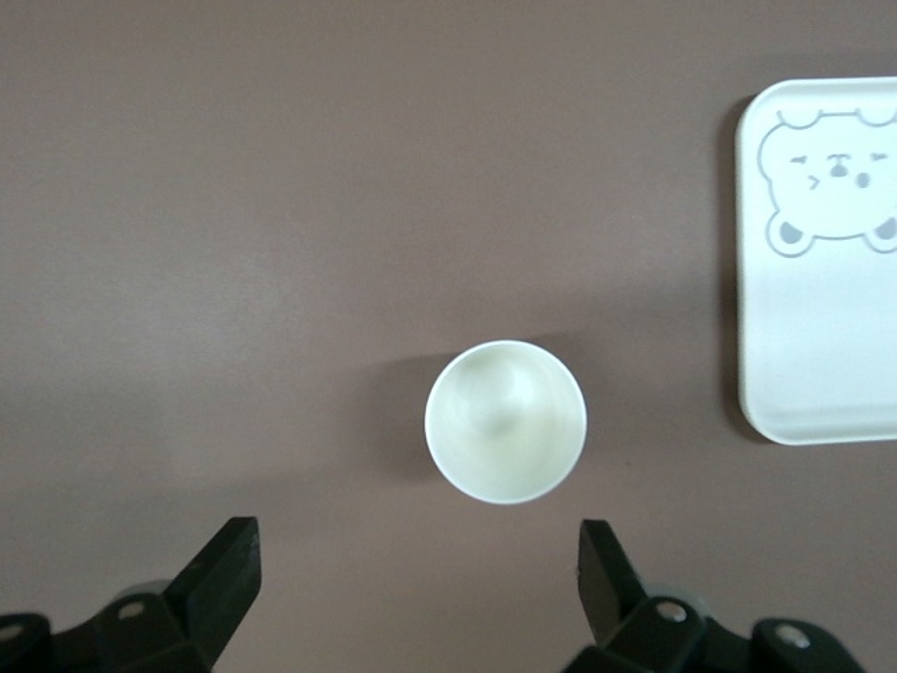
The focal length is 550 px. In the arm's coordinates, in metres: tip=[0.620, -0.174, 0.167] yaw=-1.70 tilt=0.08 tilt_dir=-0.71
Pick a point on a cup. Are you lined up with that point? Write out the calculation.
Cup: pixel (505, 422)
Spot straight below the gripper: (425, 436)
Error right in the picture ≈ 0.049 m
Error up in the picture ≈ 0.007 m
Picture right, in the arm's axes = (cos(yaw), sin(yaw)) = (cos(-1.70), sin(-1.70)) = (-0.129, -0.992)
Picture up, in the arm's axes = (-sin(yaw), cos(yaw)) = (0.992, -0.129)
Move = error right × picture right + error up × picture up = 0.049 × (-0.129, -0.992) + 0.007 × (0.992, -0.129) = (0.001, -0.050) m
New position = tip + move = (0.620, -0.174) + (0.001, -0.050) = (0.621, -0.224) m
Distance to move = √(0.001² + (-0.050)²) = 0.050 m
Lined up (within 0.02 m)? 0.050 ≥ 0.02, so no
